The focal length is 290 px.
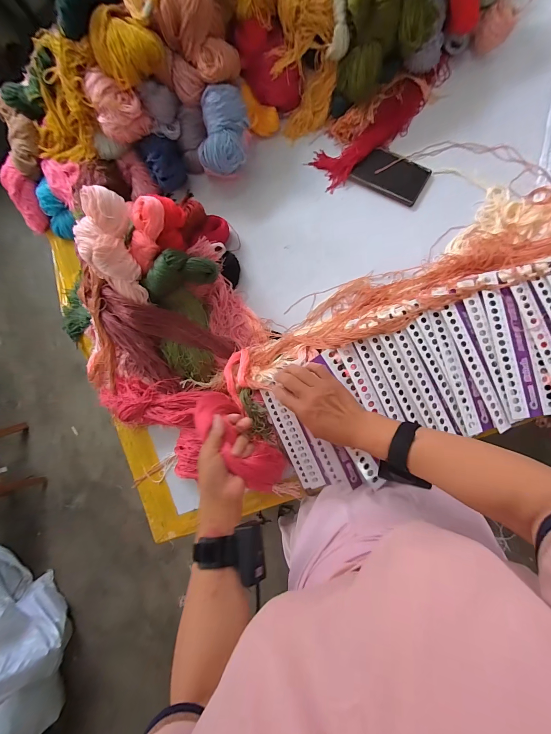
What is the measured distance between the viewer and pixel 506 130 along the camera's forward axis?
1.881 ft

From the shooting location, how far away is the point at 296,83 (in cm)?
61.1

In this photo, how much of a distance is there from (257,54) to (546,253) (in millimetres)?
633

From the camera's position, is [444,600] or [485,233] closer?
[444,600]

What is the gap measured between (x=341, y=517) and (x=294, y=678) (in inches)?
9.35

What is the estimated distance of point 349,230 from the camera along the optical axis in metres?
0.632

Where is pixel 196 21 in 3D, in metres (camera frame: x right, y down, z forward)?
(-0.127, -0.554, 0.502)

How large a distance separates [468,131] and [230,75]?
0.462 m

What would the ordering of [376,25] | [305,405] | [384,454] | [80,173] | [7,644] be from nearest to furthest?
[384,454], [305,405], [376,25], [80,173], [7,644]

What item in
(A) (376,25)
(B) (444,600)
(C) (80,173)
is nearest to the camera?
(B) (444,600)

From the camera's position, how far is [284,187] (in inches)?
25.90

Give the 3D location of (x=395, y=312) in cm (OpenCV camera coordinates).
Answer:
(20.0, -8.7, 48.6)

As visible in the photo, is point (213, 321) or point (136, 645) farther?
point (136, 645)

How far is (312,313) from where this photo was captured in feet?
2.058

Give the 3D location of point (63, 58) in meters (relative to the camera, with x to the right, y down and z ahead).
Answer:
(-0.373, -0.542, 0.553)

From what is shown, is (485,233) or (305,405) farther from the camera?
(485,233)

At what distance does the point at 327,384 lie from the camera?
1.424 ft

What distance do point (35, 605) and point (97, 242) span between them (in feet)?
6.127

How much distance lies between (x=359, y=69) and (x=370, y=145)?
113 mm

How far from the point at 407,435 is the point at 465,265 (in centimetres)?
37.6

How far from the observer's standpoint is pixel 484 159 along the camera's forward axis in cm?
57.9

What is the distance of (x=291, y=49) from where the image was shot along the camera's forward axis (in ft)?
1.889

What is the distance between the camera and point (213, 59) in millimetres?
521
